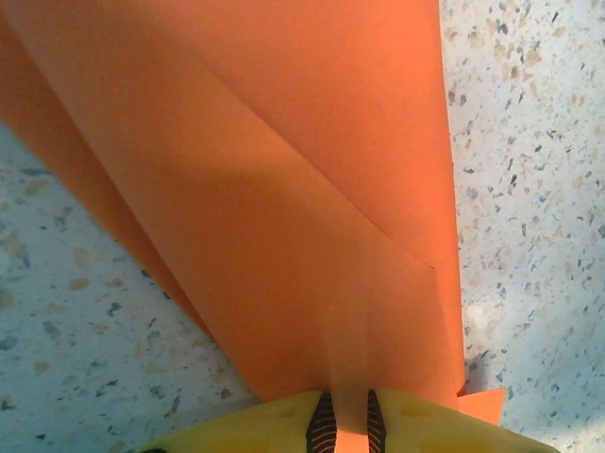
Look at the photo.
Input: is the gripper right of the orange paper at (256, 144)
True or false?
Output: true
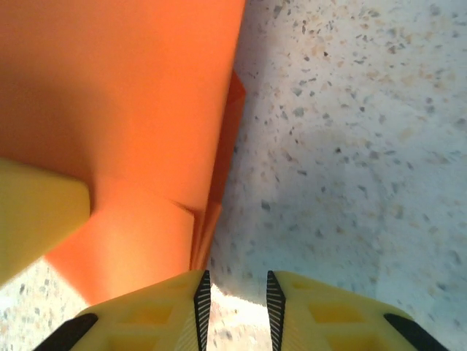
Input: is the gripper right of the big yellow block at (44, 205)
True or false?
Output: true
